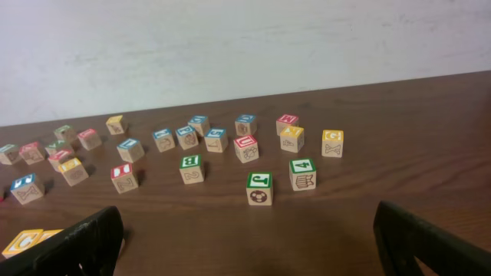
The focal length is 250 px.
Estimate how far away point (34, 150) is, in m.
0.48
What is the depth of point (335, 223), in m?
0.28
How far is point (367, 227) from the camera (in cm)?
27.2
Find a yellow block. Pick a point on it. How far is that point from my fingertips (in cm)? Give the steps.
Where the fingertips would meet: pixel (242, 228), depth ≈ 9.5 cm
Yellow block: pixel (331, 135), depth ≈ 37.7 cm
Ahead = object depth - fingertip depth = 37.7 - 9.5 = 28.2 cm
Right of the fingertips ≈ 13.5 cm
Down from the fingertips ≈ -3.7 cm
Distance = sqrt(ahead^2 + right^2 + down^2) = sqrt(28.2^2 + 13.5^2 + (-3.7)^2) = 31.5 cm
